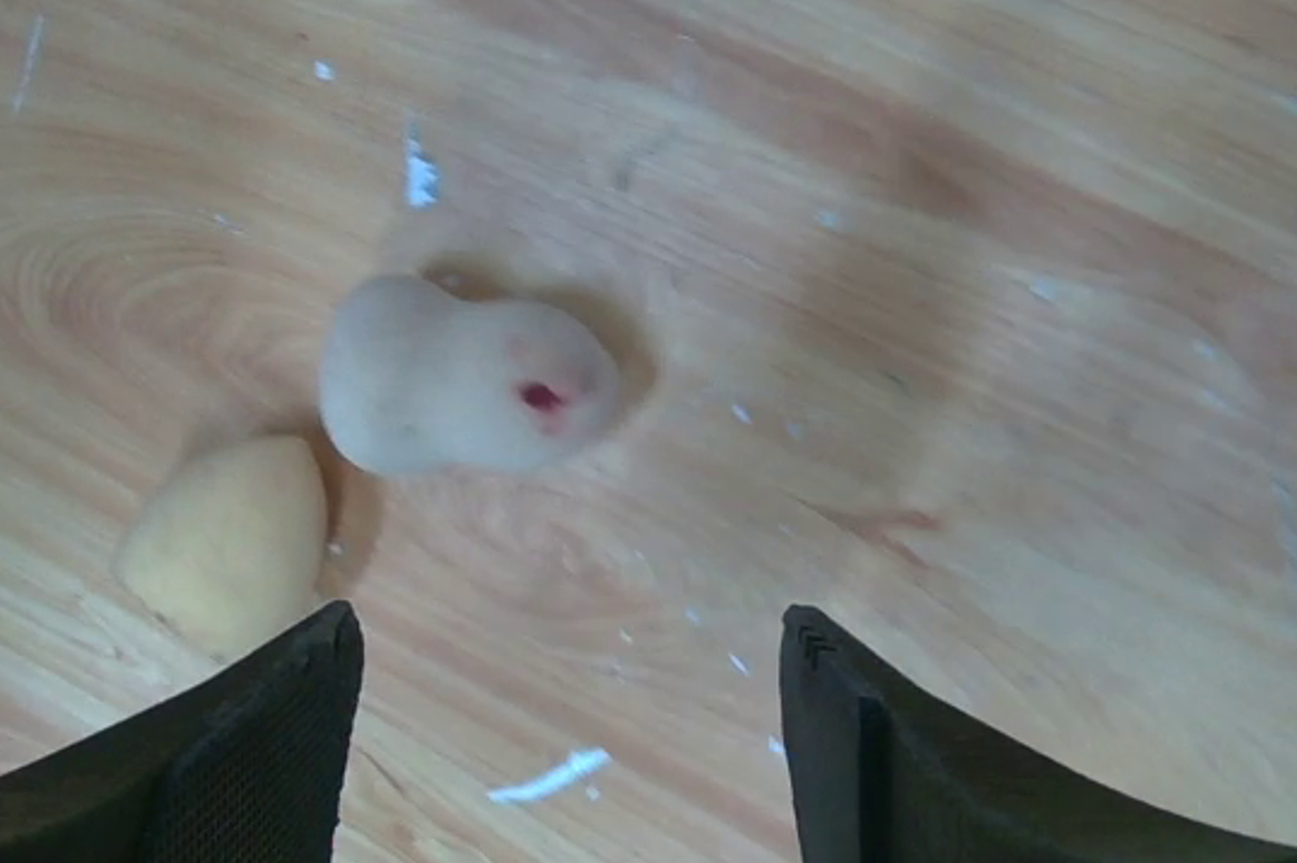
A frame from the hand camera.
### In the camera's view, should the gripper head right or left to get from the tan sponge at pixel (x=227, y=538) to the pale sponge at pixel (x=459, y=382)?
right

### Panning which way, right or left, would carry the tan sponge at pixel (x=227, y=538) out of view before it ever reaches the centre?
right

